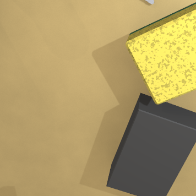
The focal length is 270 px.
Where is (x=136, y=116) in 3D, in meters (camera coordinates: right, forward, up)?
(0.032, 0.222, -0.015)

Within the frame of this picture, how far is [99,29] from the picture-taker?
0.756 feet

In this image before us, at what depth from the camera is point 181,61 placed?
0.637ft

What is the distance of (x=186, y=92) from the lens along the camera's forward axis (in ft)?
0.670

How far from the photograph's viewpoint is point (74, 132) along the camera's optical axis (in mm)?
282

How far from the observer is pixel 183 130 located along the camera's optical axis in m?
0.218

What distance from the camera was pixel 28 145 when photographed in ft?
0.986

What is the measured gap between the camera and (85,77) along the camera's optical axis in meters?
0.253

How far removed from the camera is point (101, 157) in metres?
0.290

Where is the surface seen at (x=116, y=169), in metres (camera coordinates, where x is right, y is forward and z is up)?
(0.018, 0.250, -0.066)

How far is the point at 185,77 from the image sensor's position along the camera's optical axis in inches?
7.83
